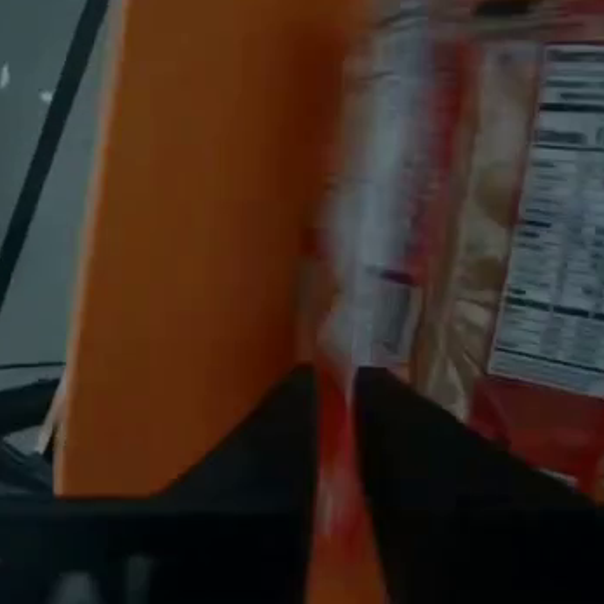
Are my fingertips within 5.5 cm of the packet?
Nope.
